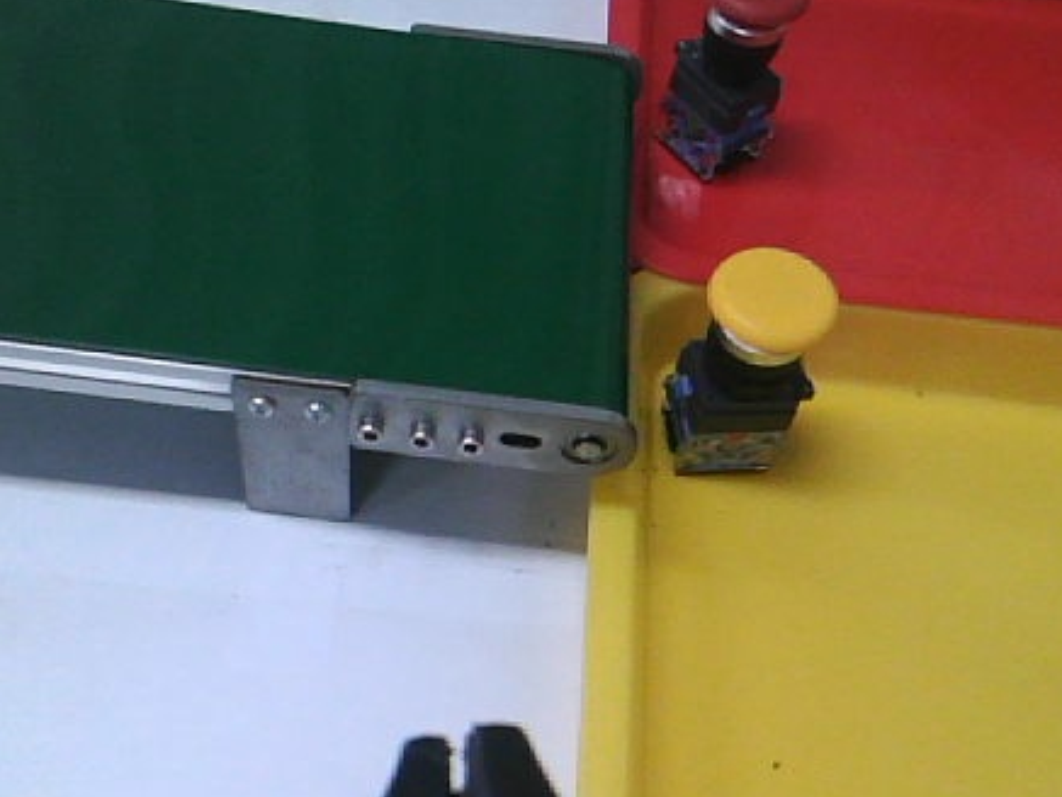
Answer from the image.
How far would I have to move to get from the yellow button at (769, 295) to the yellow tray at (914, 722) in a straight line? around 13.4 centimetres
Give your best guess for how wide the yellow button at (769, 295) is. around 3.7 centimetres
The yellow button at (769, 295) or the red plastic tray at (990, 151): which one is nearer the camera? the yellow button
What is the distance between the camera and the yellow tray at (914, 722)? around 35.8 centimetres
